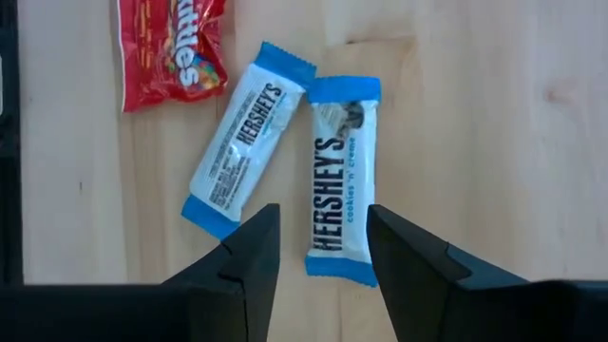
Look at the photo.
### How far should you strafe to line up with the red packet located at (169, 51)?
7.6 cm to the left

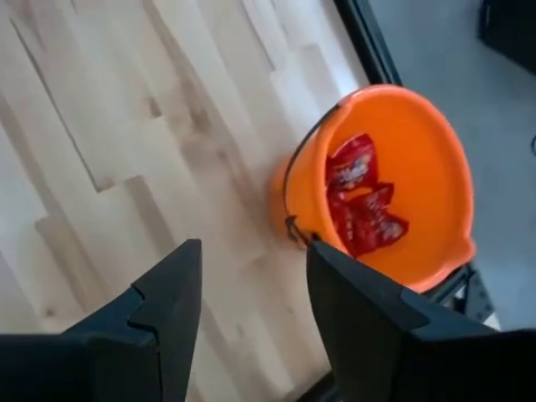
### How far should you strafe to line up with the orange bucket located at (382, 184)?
14.6 cm to the right

